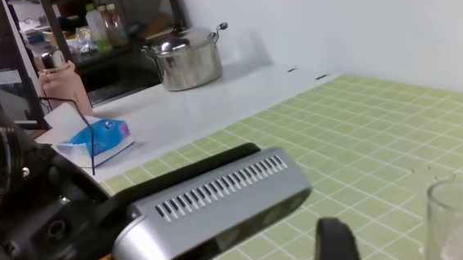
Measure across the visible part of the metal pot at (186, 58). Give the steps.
Real size: about 18.1 cm
Opposite edges: (184, 29), (191, 88)
Size in pixels = sqrt((191 - 184)^2 + (88 - 29)^2) = 59 px
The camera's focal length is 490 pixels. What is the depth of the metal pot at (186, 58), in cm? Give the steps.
Distance from the camera = focal length * real size / size in pixels = 490 * 18.1 / 59 = 150.3 cm
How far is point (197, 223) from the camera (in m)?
0.196
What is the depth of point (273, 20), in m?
1.429
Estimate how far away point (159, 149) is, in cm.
105.6
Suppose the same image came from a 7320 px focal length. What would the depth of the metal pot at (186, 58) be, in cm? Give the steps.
Distance from the camera = focal length * real size / size in pixels = 7320 * 18.1 / 59 = 2245.6 cm
